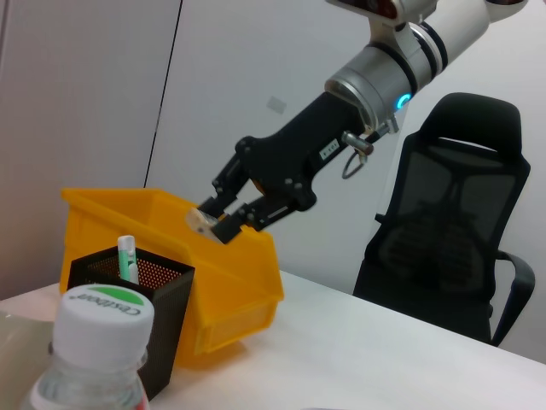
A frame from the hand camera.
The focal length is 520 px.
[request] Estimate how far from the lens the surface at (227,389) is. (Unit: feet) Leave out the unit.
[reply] 1.5
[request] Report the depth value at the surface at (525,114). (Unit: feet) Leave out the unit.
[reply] 7.4
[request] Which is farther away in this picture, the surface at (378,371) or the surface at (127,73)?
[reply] surface at (127,73)
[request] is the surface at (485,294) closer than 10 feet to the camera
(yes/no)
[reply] yes
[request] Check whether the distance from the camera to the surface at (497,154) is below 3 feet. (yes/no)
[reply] no
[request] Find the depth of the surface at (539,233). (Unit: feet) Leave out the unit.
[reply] 7.7
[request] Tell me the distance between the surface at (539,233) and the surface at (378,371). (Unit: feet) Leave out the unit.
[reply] 6.9
